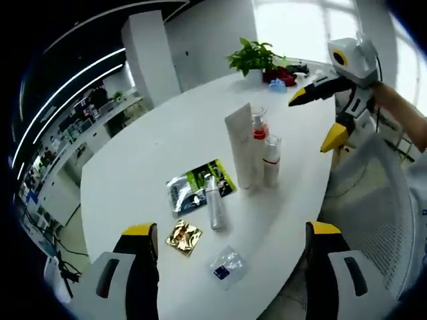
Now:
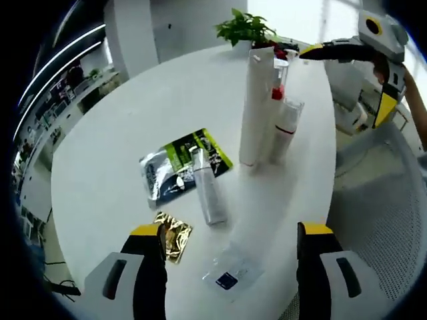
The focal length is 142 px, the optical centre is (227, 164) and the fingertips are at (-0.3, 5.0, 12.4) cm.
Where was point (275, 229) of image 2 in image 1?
[263, 235]
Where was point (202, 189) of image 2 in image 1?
[210, 205]
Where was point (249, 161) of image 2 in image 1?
[245, 186]
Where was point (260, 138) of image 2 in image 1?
[250, 169]
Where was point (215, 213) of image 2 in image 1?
[217, 221]
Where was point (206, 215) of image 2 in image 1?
[211, 223]
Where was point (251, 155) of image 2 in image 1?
[246, 181]
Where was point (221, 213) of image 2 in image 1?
[222, 221]
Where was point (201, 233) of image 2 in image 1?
[208, 235]
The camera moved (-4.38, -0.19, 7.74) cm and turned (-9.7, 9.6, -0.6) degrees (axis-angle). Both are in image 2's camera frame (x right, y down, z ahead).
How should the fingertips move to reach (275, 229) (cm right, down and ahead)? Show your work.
Same point in image 1: (263, 235)
Lens distortion: significant, but it mostly cancels in the depth
Corrected for the turn = (263, 235) rotated by (9.7, -9.6, 0.6) degrees = (236, 206)
Disparity in x = 236 − 275 = -39 px
Pixels from centre = 236 − 227 = 9 px
Depth = (focal length × move right − pixels from centre × move ahead) / disparity = (142 × (-4.38) − 9 × 7.74) / (-39) = (-621.96 − 69.66) / (-39) = -691.62 / (-39) = 17.7 cm
Right of the camera ≈ 6.8 cm
Down from the camera ≈ 9.1 cm
From the fingertips = (right, down, depth) − fingertips = (6.8, 9.1, 17.7) − (-0.3, 5.0, 12.4) = (7.1, 4.1, 5.3) cm
Is that point where the fingertips would close? no
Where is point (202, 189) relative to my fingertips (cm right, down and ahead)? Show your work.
Same point in image 1: (210, 205)
Lens distortion: small
Corrected for the turn = (210, 205) rotated by (9.7, -9.6, 0.6) degrees = (186, 181)
Disparity in x = 186 − 202 = -16 px
Pixels from centre = 186 − 227 = -41 px
Depth = (focal length × move right − pixels from centre × move ahead) / disparity = (142 × (-4.38) − (-41) × 7.74) / (-16) = (-621.96 − (-317.34)) / (-16) = -304.62 / (-16) = 19.0 cm
Right of the camera = (x − centre x) × depth / focal length = (202 − 227) × 19.0 / 142 = -3.3 cm
Down from the camera = (y − centre y) × depth / focal length = (189 − 164) × 19.0 / 142 = 3.3 cm
From the fingertips = (right, down, depth) − fingertips = (-3.3, 3.3, 19.0) − (-0.3, 5.0, 12.4) = (-3.0, -1.7, 6.6) cm
Is that point where the fingertips would close? no
